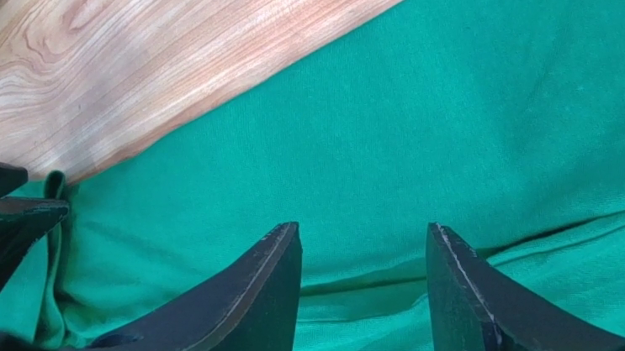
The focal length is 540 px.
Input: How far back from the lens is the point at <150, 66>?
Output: Roughly 32.5 centimeters
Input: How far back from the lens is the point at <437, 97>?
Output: Roughly 23.7 centimeters
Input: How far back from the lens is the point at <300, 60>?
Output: Roughly 26.7 centimeters
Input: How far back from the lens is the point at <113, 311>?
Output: Roughly 34.5 centimeters
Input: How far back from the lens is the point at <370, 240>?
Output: Roughly 26.2 centimeters
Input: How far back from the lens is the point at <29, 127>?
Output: Roughly 39.0 centimeters
